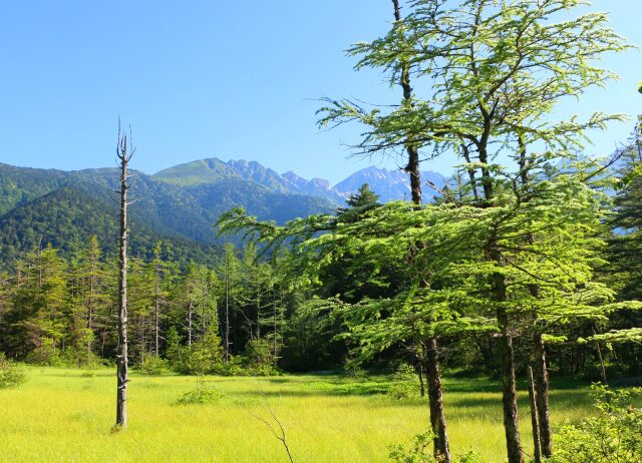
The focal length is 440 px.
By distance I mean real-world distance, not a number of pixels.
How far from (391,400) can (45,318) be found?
163ft

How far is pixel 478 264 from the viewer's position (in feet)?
19.6

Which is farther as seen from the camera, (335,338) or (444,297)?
(335,338)

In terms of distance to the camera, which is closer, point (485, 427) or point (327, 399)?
point (485, 427)

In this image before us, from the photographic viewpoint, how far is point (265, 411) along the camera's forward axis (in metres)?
18.9

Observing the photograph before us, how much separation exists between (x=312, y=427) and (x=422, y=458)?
1041 cm

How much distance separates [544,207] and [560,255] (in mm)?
1954

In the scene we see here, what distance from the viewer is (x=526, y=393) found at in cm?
2598

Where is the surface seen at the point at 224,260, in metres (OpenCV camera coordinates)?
(-13.91, 4.11, 63.06)

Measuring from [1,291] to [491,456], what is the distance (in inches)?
2746

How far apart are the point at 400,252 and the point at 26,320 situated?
60.6 meters

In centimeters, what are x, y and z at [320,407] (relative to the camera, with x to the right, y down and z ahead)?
(-2, 839, 2092)

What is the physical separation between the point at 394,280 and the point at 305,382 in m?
13.7

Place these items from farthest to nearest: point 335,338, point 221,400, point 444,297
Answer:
point 221,400
point 335,338
point 444,297

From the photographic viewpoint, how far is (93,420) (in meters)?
15.5

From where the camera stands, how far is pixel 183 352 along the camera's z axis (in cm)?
4653

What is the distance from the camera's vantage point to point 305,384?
3422cm

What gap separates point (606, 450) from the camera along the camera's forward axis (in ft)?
17.4

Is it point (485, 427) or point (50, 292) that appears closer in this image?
point (485, 427)

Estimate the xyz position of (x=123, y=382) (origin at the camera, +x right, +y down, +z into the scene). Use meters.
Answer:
(-6.17, 4.72, 13.73)

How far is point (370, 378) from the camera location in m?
37.7

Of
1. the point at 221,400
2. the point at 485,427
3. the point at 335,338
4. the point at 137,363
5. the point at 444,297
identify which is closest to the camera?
the point at 444,297

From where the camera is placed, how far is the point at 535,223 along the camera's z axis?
209 inches
